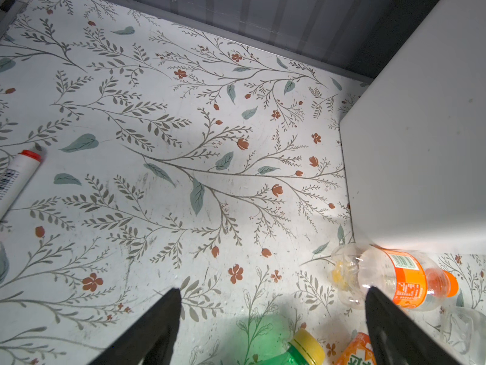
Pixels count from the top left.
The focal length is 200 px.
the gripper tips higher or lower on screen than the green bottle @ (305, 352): higher
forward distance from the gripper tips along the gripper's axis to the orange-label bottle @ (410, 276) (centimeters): 8.6
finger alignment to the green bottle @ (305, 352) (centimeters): right by 3.0 and down by 11.4
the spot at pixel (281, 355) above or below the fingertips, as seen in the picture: below
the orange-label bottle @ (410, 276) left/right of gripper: right
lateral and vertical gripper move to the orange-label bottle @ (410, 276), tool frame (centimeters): right by 14.6 and down by 8.9
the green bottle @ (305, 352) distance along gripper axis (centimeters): 3.5
